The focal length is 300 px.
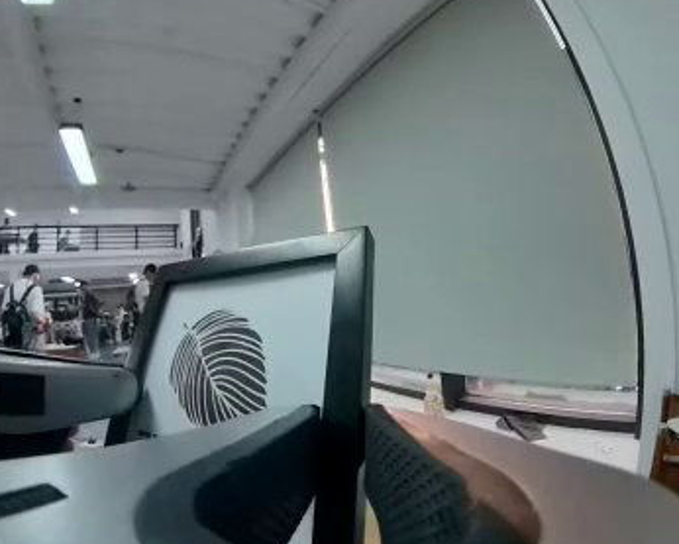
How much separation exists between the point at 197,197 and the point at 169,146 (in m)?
1.597

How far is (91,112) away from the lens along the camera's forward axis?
2.487m

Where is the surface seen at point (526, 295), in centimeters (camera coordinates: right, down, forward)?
(93.1, 12.5, 133.6)

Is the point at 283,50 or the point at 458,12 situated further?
the point at 283,50

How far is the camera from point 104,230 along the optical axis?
6.470 m

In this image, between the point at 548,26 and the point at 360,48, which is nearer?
the point at 548,26

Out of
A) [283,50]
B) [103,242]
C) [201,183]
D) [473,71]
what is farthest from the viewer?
[103,242]

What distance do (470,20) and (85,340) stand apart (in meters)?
8.023

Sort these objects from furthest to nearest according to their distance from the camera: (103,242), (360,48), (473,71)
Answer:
1. (103,242)
2. (360,48)
3. (473,71)

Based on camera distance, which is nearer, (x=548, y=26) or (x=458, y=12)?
(x=548, y=26)

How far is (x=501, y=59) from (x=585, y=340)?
4.959 ft

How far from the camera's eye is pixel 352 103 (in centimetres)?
239.4

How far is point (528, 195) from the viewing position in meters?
1.295

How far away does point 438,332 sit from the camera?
1.792 meters

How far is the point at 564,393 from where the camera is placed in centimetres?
128.6

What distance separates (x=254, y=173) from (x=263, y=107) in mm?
1259

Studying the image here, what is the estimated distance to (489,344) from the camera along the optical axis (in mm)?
1510

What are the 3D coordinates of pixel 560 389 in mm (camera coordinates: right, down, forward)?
(1170, 640, 1320)

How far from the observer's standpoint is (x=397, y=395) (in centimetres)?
213.0

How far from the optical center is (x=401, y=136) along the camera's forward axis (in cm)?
196.1

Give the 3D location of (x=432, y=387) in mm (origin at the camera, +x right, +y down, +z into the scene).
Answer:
(546, 685, 1655)

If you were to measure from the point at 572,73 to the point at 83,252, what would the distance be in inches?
370.86

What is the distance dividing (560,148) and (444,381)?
1.456m
